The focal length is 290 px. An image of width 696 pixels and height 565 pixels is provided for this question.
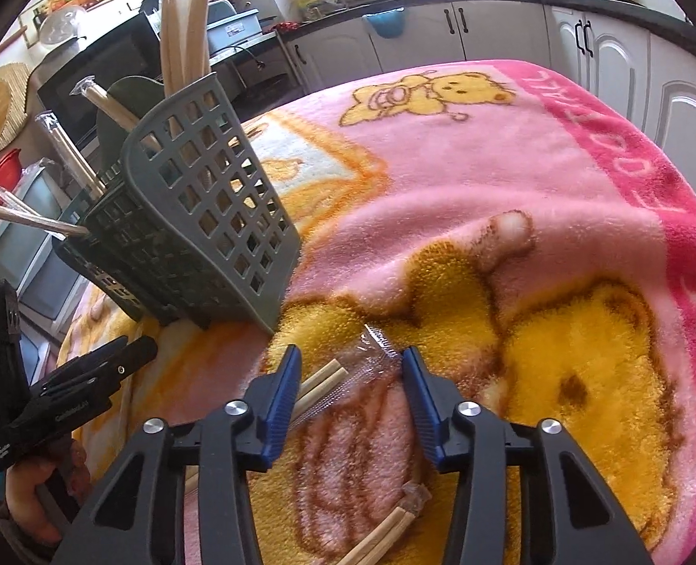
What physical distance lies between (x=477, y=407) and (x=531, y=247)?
0.264 ft

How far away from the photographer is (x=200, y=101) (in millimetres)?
96

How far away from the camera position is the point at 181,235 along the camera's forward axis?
96 millimetres

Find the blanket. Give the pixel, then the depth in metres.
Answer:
(495, 187), 0.153 metres

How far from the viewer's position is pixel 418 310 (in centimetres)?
12.6

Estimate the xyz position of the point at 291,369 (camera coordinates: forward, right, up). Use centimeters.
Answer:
(10.6, -2.2, -3.4)

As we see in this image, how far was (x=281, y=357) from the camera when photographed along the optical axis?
135 mm

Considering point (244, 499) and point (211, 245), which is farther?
point (211, 245)

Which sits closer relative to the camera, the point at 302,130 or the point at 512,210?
the point at 512,210

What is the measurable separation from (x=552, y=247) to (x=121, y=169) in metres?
0.179

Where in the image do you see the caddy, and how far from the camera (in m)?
(192, 219), 0.100 m

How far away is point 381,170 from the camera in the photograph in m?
0.204

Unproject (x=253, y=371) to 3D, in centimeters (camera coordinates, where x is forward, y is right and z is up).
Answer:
(13.8, -4.9, -4.6)

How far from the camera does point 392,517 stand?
0.076 metres

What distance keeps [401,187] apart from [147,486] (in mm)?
198

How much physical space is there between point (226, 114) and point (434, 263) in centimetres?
12.4

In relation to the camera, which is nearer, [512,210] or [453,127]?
[512,210]

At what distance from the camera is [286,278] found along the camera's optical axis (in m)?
0.165

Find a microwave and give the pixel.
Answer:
[98,70]

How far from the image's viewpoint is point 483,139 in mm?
190
